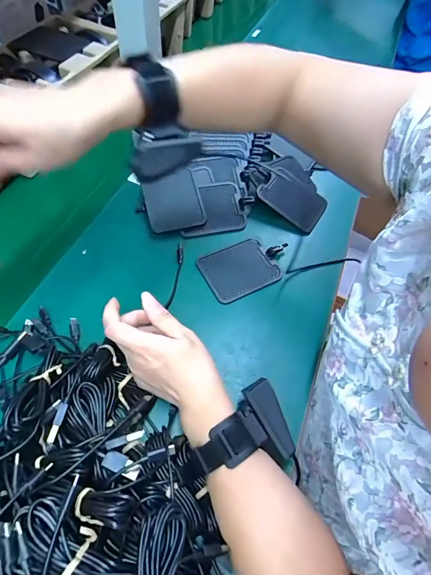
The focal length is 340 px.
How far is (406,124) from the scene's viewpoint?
0.237 metres

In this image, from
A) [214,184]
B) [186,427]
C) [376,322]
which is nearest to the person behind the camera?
[376,322]

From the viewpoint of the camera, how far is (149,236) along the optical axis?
0.466m

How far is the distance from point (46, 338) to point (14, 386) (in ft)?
0.188

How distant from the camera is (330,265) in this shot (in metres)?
0.467

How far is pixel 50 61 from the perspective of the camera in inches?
20.10

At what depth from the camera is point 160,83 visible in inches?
10.69

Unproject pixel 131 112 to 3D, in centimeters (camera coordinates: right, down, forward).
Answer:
(-6.7, -14.0, 27.0)

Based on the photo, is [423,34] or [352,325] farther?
[423,34]

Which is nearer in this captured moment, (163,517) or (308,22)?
(163,517)

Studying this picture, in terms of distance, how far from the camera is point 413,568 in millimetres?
192

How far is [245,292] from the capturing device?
1.428ft

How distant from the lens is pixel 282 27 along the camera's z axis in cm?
100.9

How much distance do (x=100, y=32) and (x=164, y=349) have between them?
0.568 meters

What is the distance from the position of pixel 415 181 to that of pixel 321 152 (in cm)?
14.1

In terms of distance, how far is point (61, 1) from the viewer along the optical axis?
70.1 centimetres

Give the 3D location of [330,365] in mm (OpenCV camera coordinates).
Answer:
(108, 73, 317)

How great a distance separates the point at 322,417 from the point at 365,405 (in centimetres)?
14.6

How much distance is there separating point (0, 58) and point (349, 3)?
0.933m

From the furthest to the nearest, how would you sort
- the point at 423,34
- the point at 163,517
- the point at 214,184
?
the point at 423,34, the point at 214,184, the point at 163,517

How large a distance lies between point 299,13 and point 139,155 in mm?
1037

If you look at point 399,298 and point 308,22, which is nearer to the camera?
point 399,298

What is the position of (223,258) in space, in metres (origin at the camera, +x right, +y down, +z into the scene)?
(0.010, -0.039, 0.457)
